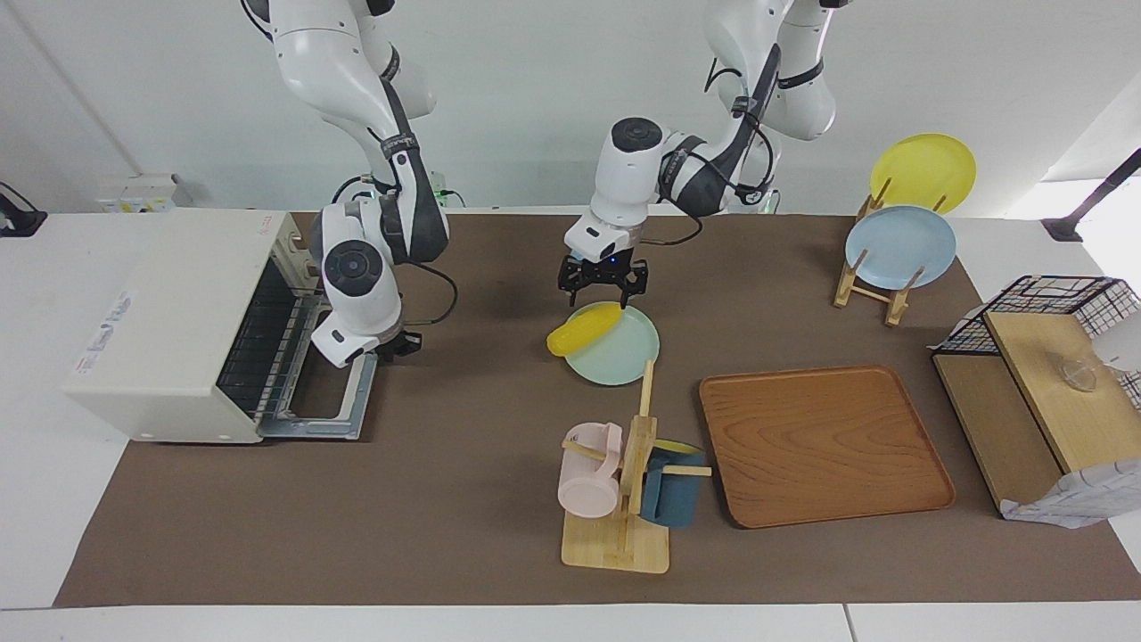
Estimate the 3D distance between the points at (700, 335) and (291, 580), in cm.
78.8
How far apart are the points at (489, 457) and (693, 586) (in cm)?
36.8
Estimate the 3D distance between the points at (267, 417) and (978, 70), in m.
2.113
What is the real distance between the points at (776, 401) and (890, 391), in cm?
21.4
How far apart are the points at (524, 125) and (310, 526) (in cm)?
134.6
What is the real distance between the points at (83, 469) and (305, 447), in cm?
34.4
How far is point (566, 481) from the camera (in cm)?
68.7
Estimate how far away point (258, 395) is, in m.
0.929
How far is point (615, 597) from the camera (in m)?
0.786
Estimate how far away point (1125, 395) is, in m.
0.824
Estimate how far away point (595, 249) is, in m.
0.803
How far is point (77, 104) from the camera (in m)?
1.623
